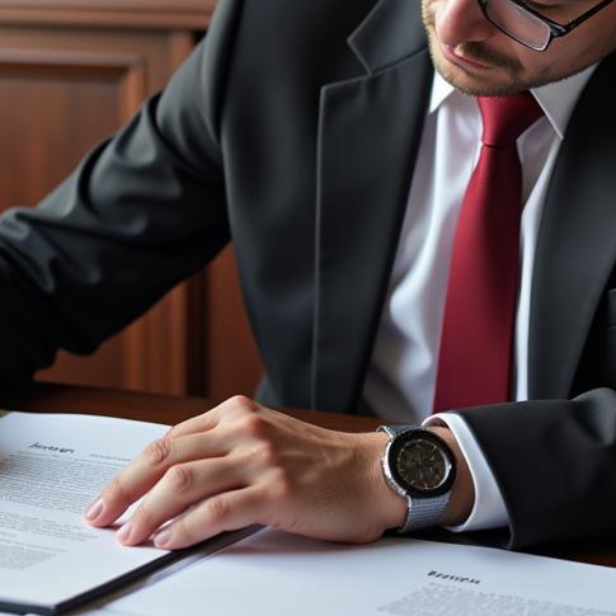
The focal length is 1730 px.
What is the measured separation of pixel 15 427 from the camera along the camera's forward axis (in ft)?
4.67

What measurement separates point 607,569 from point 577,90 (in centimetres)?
68

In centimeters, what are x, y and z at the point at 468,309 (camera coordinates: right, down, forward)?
(16, 0, 169)

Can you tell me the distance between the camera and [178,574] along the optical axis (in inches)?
42.4

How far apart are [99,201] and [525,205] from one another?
0.47 metres

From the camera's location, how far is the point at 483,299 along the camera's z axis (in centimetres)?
169

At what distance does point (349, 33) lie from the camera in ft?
6.01

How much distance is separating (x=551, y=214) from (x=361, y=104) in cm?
24

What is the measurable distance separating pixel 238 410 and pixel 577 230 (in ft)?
1.80

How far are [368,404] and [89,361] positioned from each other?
127 centimetres

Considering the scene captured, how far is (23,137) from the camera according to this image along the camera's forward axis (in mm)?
2970

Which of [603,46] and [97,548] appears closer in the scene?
[97,548]

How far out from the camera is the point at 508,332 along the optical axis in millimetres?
1685

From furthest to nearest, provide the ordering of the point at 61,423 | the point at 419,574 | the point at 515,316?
the point at 515,316
the point at 61,423
the point at 419,574

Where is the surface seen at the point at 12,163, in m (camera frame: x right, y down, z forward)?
(-0.52, -0.25, 2.99)

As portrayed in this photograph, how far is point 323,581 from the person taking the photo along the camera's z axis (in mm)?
1078

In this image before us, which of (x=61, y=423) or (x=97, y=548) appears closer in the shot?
(x=97, y=548)

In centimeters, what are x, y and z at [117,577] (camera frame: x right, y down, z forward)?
(-12, 16, 105)

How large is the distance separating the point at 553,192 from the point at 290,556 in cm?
66

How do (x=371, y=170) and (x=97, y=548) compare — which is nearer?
(x=97, y=548)

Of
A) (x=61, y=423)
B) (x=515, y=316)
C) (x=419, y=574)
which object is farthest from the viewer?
(x=515, y=316)

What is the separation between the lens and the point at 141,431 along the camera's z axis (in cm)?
140

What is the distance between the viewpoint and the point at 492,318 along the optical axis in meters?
1.69
